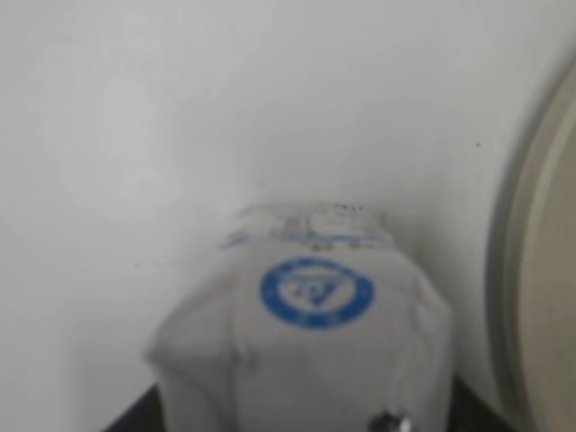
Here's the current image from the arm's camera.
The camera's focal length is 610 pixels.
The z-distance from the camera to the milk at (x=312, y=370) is 68 mm.
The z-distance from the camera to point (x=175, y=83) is 156 mm.
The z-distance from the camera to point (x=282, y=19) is 154 mm.
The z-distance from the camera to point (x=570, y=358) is 165 mm.
